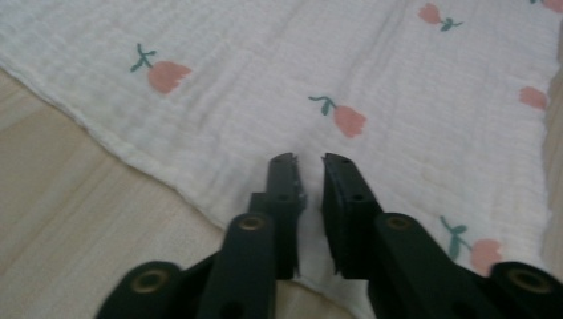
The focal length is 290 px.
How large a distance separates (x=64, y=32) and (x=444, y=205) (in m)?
0.177

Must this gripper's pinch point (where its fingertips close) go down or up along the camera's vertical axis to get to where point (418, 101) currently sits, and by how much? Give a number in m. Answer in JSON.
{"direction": "up", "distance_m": 0.035}

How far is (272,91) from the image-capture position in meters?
0.120

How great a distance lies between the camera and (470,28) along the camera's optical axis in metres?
0.175

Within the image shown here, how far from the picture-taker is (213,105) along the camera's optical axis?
0.108 m

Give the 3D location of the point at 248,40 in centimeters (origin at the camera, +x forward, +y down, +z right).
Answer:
(13.5, -5.6, -1.5)

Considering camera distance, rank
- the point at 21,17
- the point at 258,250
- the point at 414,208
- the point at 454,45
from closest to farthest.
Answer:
the point at 258,250, the point at 414,208, the point at 21,17, the point at 454,45

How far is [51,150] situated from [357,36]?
14.8 cm

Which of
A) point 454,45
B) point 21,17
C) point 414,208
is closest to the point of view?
point 414,208

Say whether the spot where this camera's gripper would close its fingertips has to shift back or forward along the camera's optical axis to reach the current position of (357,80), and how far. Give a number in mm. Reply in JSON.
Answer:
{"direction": "forward", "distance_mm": 19}

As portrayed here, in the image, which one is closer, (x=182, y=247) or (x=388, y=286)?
(x=388, y=286)

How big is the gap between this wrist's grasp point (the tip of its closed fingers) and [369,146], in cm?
2.8

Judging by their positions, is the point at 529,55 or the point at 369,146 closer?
the point at 369,146

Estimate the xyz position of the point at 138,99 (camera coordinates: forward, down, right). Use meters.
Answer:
(0.119, -0.025, -0.059)

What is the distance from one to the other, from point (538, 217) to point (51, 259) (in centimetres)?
17.7

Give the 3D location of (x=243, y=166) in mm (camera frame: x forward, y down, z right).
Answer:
(96, 2, -13)

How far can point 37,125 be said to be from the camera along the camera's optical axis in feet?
0.365

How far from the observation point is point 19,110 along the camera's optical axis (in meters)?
0.112

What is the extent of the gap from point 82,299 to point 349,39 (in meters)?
0.157

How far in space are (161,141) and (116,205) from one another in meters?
0.028

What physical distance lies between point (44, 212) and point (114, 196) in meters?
0.023

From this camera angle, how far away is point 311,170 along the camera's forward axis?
0.102m

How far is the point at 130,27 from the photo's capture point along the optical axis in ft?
0.449

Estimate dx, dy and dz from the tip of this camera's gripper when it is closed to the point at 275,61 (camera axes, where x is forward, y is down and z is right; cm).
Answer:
(1.7, -5.2, -1.2)

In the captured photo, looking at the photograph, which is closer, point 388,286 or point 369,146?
point 388,286

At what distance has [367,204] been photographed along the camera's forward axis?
0.072 metres

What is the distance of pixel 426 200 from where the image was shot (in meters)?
0.105
